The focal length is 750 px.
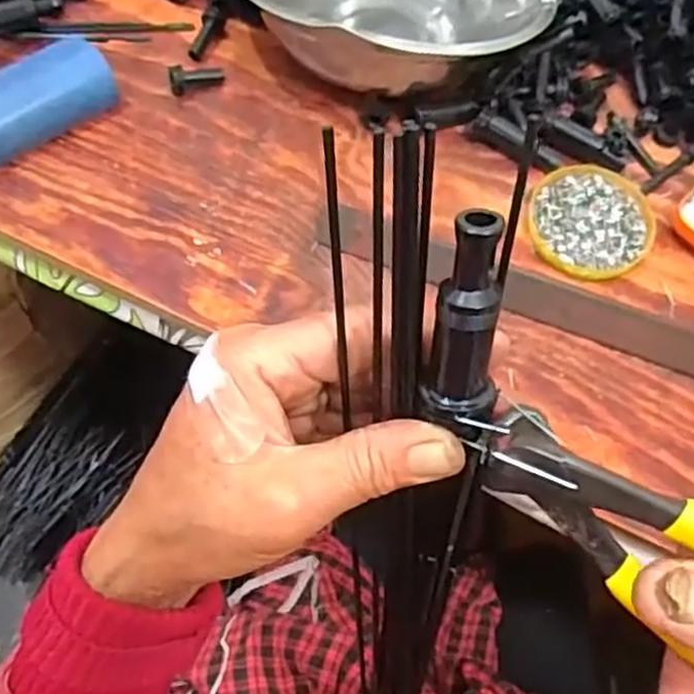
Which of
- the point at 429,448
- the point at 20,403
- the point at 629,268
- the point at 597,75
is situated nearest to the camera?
the point at 429,448

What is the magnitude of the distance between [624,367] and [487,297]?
0.990 ft

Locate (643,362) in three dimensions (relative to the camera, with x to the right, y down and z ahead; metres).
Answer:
(0.189, 0.011, 0.487)

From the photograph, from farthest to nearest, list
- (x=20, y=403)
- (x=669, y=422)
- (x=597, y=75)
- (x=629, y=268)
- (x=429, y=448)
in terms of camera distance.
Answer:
(x=20, y=403)
(x=597, y=75)
(x=629, y=268)
(x=669, y=422)
(x=429, y=448)

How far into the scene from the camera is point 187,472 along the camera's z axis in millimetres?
238

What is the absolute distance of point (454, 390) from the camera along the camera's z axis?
9.26 inches

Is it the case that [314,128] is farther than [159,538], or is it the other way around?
[314,128]

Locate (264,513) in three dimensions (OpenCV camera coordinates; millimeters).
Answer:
(-26, 52, 230)

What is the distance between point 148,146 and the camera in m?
0.528

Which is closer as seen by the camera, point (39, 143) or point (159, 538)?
point (159, 538)

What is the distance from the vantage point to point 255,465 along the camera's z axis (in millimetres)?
234

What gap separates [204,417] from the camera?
0.783ft

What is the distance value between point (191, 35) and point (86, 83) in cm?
9.9

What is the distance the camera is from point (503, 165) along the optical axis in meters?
0.549

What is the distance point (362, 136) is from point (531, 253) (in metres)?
0.148

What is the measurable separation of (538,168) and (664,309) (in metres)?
0.132

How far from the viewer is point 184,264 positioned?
0.489m

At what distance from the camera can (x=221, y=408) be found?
238 mm

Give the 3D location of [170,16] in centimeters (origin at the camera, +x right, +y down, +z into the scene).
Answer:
(-13.4, -24.8, 58.7)

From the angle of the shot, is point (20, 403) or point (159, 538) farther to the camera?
point (20, 403)

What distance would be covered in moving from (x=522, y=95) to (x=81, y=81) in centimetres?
31.3

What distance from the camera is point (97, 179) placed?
51.1 cm

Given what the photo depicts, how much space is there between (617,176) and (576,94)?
7.2 cm
